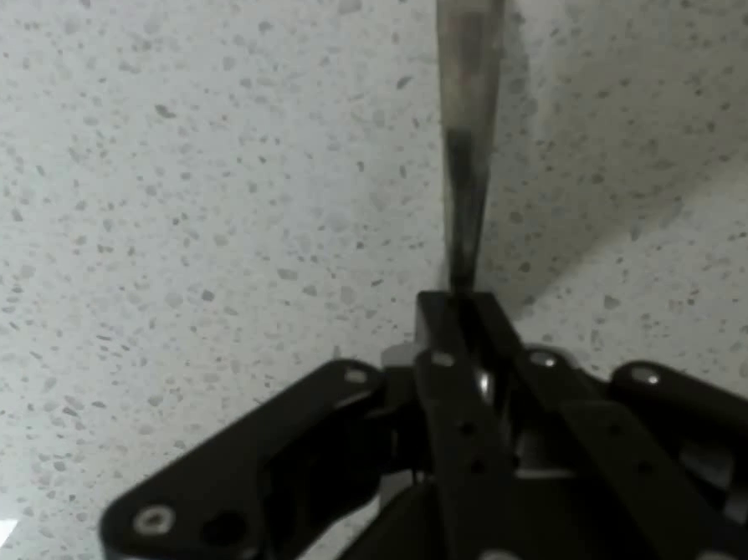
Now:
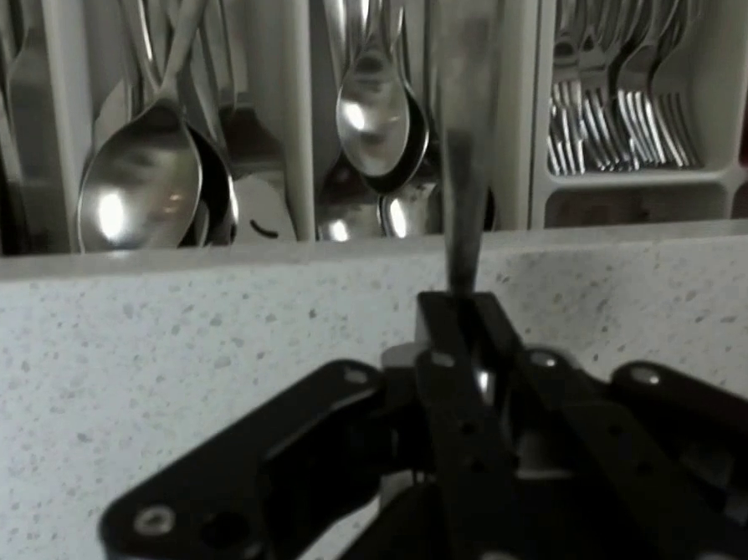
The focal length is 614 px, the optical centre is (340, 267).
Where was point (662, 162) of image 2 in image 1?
out of view
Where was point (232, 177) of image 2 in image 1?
out of view
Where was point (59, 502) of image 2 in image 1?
[134, 208]
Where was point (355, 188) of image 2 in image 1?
out of view
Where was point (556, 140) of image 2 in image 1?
out of view
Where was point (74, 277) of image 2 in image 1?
moved
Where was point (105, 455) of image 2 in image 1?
[190, 142]
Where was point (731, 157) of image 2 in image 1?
out of view
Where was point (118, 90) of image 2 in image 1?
out of view
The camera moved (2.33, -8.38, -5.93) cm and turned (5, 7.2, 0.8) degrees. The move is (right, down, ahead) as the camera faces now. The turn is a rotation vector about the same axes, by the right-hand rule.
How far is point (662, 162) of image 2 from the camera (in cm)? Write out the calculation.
In image 1: out of view, so can't triangulate
Depth: about 36.0 cm
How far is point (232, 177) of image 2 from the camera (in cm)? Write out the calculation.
In image 1: out of view, so can't triangulate
Depth: about 33.7 cm
